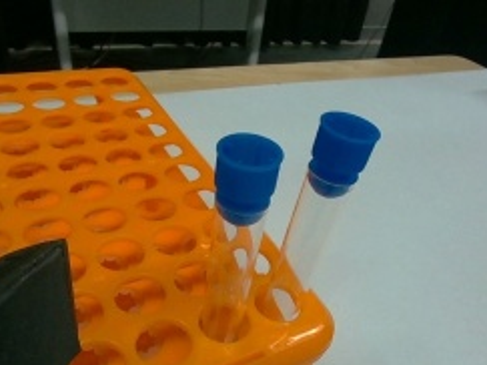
- Suppose the orange rack at (61, 159) gets nudged to the left in the picture; would it end up more centred?
- No
- Gust hitting the orange rack at (61, 159) on its outward-facing side: would it move right or left in the photo?
- Right
